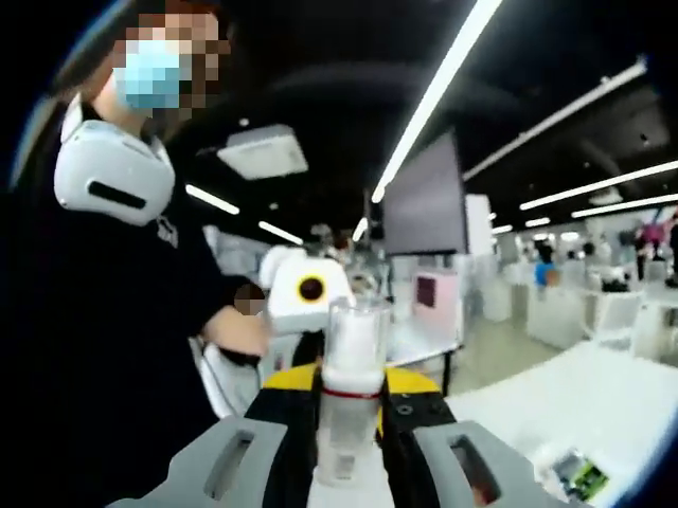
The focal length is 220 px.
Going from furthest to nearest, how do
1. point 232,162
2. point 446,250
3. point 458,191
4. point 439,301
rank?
point 232,162
point 439,301
point 446,250
point 458,191

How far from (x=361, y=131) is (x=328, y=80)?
93.4cm

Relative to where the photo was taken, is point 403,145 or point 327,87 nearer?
point 327,87

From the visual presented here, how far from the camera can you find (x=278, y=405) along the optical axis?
0.222 ft

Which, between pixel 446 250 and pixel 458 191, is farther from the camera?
pixel 446 250

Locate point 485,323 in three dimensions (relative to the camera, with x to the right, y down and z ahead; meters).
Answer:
(2.274, 0.992, 3.284)

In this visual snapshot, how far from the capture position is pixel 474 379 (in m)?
1.728

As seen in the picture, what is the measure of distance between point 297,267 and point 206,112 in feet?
8.589

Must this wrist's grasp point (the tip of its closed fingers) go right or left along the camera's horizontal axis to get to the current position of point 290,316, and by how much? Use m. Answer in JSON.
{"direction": "left", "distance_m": 0.065}

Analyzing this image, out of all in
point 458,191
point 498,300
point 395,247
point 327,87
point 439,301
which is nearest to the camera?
point 458,191

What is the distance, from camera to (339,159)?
3095mm

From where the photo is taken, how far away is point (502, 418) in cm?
38.3

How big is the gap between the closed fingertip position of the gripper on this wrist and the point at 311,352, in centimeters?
10.6

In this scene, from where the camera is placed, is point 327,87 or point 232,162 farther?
point 232,162

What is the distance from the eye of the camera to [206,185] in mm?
3420

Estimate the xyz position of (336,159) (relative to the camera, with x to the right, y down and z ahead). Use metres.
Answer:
(-0.247, -1.590, 3.092)

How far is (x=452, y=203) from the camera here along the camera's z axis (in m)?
0.542

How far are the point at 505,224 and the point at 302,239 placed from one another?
16.363ft

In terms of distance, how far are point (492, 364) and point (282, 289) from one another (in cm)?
252.6

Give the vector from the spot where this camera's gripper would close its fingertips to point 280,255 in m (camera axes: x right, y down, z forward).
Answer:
(-0.082, -0.065, 0.083)

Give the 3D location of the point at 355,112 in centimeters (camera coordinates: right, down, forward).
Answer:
(2.8, -170.4, 208.6)

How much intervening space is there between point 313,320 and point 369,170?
3687mm

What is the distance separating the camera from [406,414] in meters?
0.067

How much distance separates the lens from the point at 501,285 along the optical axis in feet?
10.092

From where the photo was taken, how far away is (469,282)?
386.8 centimetres

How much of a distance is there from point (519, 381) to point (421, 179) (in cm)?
78.6

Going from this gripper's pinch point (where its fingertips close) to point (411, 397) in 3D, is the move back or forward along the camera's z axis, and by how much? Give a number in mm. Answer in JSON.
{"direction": "back", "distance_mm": 50}
